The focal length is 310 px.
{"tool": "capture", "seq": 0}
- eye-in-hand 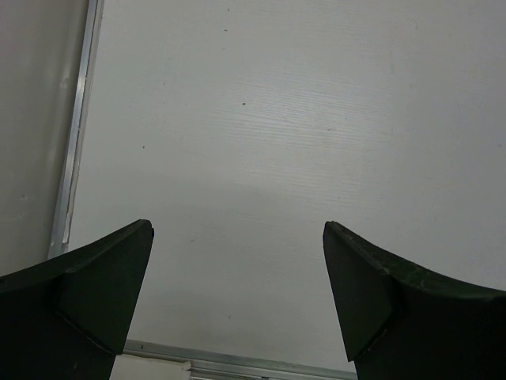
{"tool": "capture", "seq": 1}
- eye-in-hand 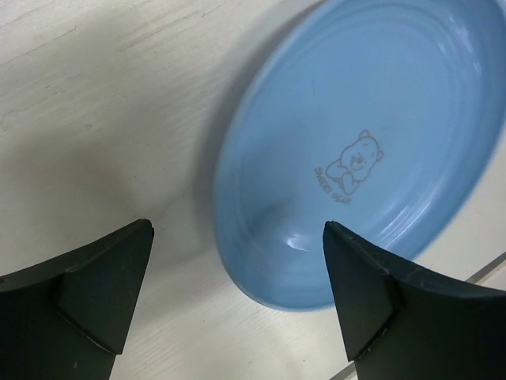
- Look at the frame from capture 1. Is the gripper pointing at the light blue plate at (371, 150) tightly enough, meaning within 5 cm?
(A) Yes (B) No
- B
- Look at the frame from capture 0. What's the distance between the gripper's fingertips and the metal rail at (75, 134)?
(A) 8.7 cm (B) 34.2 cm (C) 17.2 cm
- B
